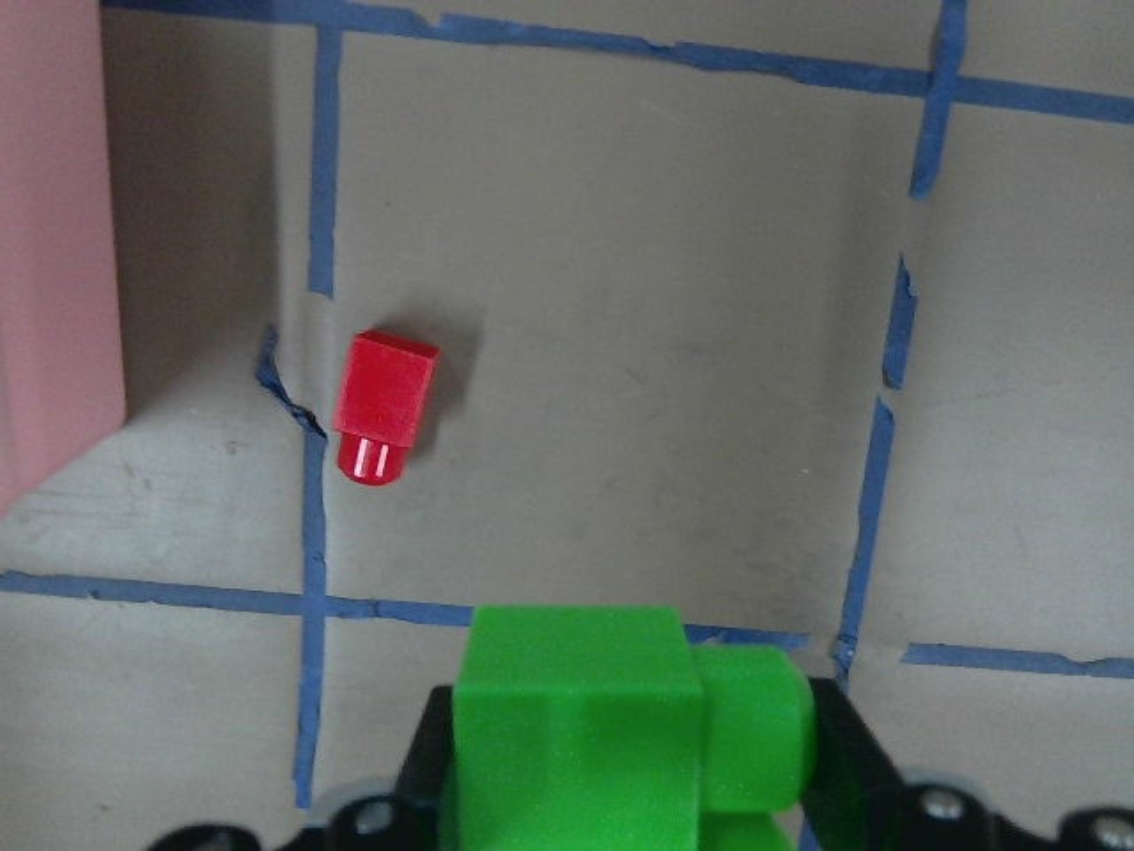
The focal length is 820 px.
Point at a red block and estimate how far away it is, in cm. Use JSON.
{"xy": [387, 373], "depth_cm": 30.9}
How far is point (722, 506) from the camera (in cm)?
35.8
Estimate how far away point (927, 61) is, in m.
0.321
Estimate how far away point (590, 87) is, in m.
0.319
